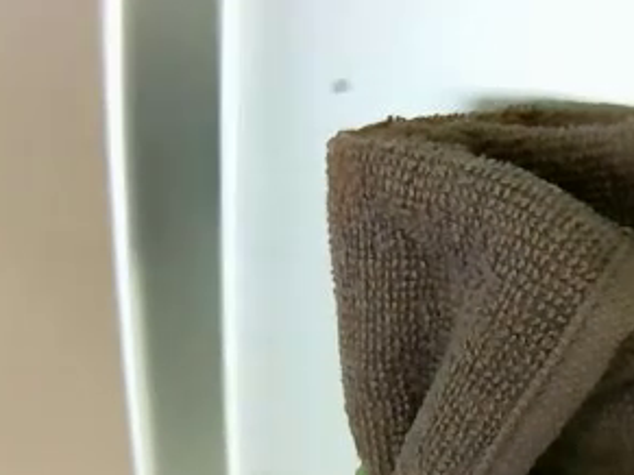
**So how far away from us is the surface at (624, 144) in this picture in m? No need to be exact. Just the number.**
0.12

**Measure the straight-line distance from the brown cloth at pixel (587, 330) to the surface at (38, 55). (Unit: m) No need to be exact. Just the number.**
0.20

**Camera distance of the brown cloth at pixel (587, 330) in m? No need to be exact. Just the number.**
0.10

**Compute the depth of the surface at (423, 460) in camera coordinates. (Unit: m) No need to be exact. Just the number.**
0.11

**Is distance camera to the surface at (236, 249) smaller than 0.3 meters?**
Yes

